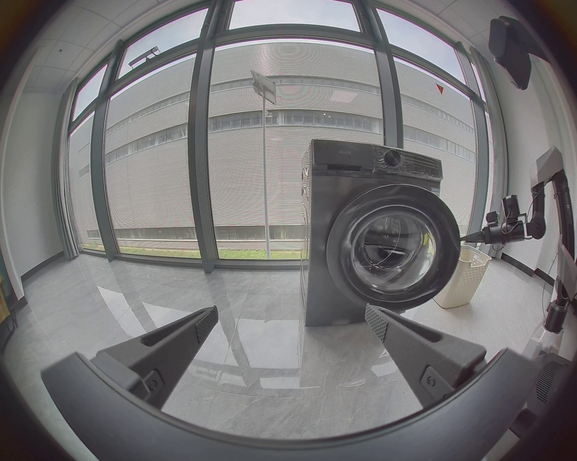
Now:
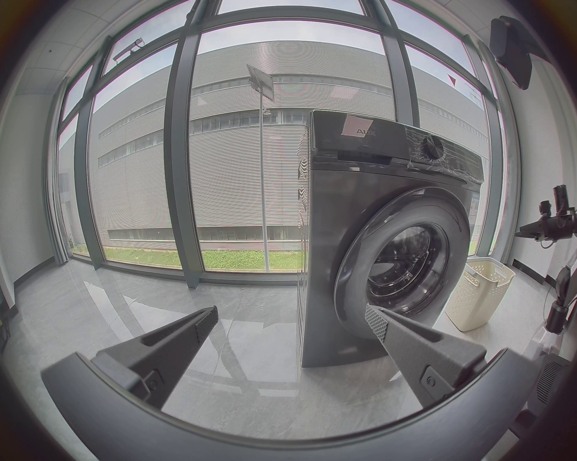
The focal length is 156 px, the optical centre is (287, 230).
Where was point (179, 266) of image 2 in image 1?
[196, 255]
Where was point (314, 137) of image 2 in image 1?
[313, 155]
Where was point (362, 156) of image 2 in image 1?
[343, 167]
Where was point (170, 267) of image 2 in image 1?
[186, 256]
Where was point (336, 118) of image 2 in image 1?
[327, 143]
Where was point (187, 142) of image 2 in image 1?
[207, 147]
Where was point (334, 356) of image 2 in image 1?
[331, 315]
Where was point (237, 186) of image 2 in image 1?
[250, 185]
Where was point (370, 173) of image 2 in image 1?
[349, 177]
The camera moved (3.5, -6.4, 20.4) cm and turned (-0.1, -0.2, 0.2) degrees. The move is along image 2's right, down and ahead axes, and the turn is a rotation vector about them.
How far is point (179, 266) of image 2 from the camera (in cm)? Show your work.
In image 1: (196, 255)
Lens distortion: too large to triangulate
Estimated depth ~ 111.1 cm
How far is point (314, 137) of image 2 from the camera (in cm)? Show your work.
In image 1: (313, 155)
Lens distortion: too large to triangulate
Estimated depth ~ 26.2 cm
